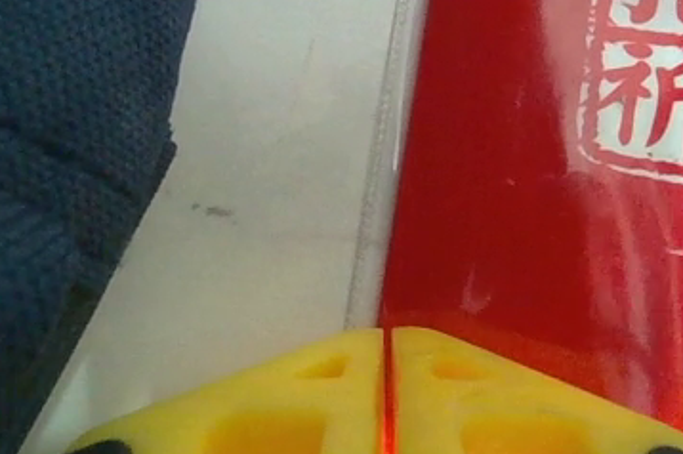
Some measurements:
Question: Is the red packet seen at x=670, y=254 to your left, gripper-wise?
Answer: nope

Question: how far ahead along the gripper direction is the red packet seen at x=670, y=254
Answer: 0.014 meters

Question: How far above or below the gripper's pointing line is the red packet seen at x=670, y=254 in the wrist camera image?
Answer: up by 0.008 meters

